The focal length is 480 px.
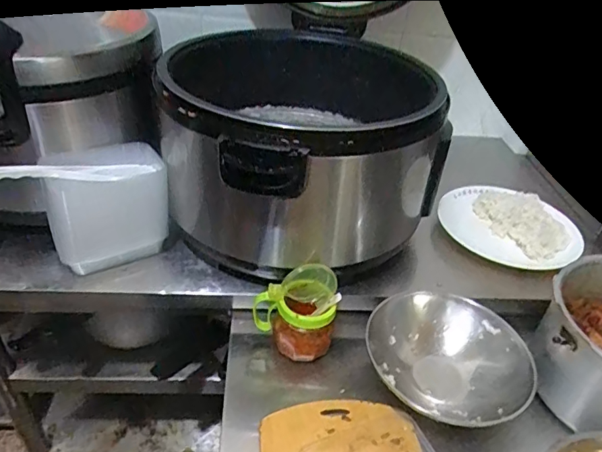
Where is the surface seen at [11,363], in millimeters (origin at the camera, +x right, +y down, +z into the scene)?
(-479, 229, 800)

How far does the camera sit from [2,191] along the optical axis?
0.616 metres

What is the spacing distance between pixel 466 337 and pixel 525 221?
298mm

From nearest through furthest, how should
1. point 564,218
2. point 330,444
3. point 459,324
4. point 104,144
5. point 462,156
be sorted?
point 330,444
point 459,324
point 104,144
point 564,218
point 462,156

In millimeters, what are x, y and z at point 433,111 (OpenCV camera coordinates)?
(178, -153, 648)

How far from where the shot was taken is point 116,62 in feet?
2.128

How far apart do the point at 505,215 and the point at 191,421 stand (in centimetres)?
75.7

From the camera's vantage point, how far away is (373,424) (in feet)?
1.926

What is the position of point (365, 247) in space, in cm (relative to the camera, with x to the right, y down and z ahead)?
(9.6, 3.3, 72.4)

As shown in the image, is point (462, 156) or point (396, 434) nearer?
point (396, 434)

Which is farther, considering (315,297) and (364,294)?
(364,294)

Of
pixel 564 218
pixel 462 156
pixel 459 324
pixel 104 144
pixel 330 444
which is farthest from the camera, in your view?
pixel 462 156

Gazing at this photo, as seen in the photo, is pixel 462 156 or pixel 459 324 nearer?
pixel 459 324

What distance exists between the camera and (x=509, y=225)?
2.746ft

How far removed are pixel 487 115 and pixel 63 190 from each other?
926 mm

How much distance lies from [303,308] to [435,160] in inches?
11.56

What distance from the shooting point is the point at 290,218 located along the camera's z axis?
68.4 cm

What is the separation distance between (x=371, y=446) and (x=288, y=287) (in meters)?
0.215

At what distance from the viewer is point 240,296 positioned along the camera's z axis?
684mm

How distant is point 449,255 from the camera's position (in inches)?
32.58

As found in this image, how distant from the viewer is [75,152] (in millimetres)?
703

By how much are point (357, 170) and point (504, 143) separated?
26.85 inches

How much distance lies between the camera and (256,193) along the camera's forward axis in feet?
2.120
